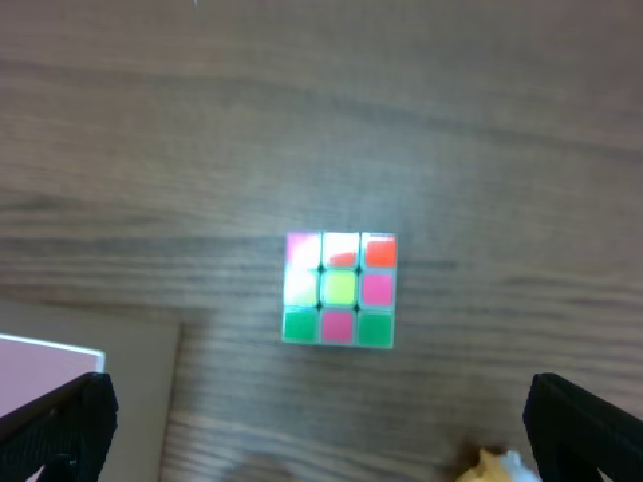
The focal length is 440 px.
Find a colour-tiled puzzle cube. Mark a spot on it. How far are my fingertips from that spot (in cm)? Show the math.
Where the fingertips would meet: at (312, 398), depth ≈ 9.5 cm
Colour-tiled puzzle cube: at (339, 263), depth ≈ 21.5 cm
Ahead = object depth − fingertip depth = 21.5 − 9.5 = 12.0 cm
Right of the fingertips ≈ 1.3 cm
Down from the fingertips ≈ -2.3 cm
Total distance = √(ahead² + right² + down²) = √(12.0² + 1.3² + (-2.3)²) = 12.3 cm
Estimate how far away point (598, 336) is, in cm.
25.8
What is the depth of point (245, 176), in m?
0.279
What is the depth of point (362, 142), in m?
0.276
